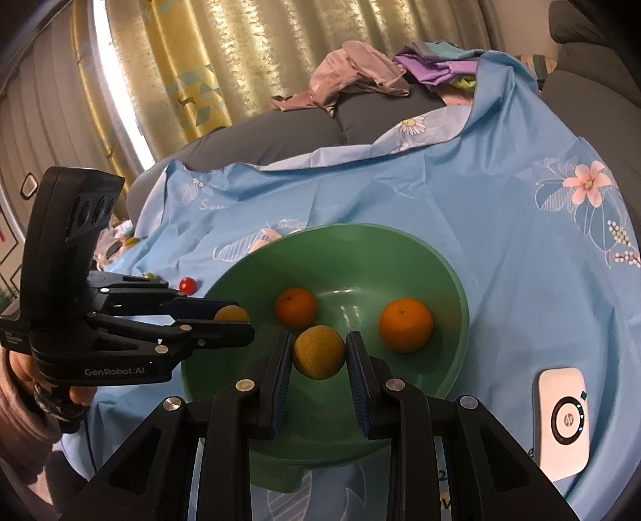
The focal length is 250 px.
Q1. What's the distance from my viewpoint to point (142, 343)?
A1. About 4 inches

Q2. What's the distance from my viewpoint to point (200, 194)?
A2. About 24 inches

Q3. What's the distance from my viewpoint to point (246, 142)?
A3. About 22 inches

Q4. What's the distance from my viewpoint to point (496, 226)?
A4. About 11 inches

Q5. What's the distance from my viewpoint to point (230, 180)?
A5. About 22 inches

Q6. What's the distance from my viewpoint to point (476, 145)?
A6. About 16 inches

